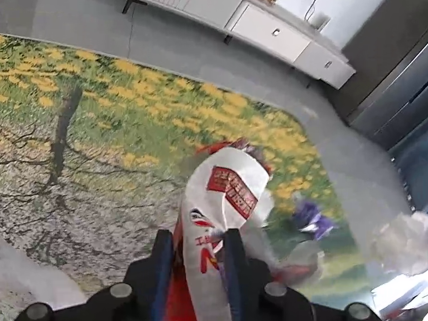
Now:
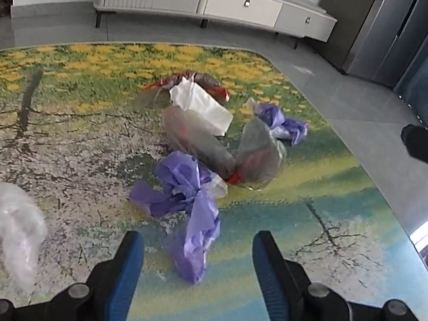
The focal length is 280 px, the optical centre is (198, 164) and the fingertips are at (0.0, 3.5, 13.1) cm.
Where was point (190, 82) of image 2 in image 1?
[243, 153]
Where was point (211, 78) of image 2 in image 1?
[260, 151]
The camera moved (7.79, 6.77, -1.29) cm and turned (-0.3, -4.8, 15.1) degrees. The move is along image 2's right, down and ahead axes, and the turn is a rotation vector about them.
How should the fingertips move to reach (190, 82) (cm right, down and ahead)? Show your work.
Same point in image 1: (243, 153)
Lens distortion: small
Without the rotation = (243, 153) rotated by (0.3, 4.8, -15.1) degrees = (262, 137)
Disparity in x = 262 − 190 = 72 px
Pixels from centre = 262 − 198 = 64 px
Depth = (focal length × move right − pixels from centre × move ahead) ÷ disparity = (280 × 7.79 − 64 × (-1.29)) ÷ 72 = (2181.2 − (-82.56)) ÷ 72 = 2263.76 ÷ 72 = 31.4 cm
Right of the camera ≈ -1.0 cm
Down from the camera ≈ -9.5 cm
Offset = (right, down, depth) − fingertips = (-1.0, -9.5, 31.4) − (0.0, 3.5, 13.1) = (-1.0, -13.0, 18.3) cm
Would the fingertips close on that exact spot? no
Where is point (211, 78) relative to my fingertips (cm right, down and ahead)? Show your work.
Same point in image 1: (260, 151)
Lens distortion: small
Without the rotation = (260, 151) rotated by (0.3, 4.8, -15.1) degrees = (279, 130)
Disparity in x = 279 − 211 = 68 px
Pixels from centre = 279 − 198 = 81 px
Depth = (focal length × move right − pixels from centre × move ahead) ÷ disparity = (280 × 7.79 − 81 × (-1.29)) ÷ 68 = (2181.2 − (-104.49)) ÷ 68 = 2285.69 ÷ 68 = 33.6 cm
Right of the camera ≈ 1.5 cm
Down from the camera ≈ -10.6 cm
Offset = (right, down, depth) − fingertips = (1.5, -10.6, 33.6) − (0.0, 3.5, 13.1) = (1.5, -14.1, 20.5) cm
Would the fingertips close on that exact spot? no
